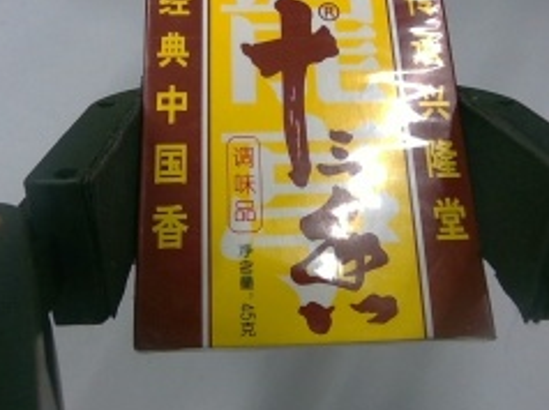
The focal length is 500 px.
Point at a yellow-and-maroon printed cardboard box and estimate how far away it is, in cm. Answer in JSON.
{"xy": [310, 233], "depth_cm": 8.3}
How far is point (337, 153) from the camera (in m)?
0.09
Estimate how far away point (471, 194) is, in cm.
8.8
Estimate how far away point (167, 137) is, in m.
0.09
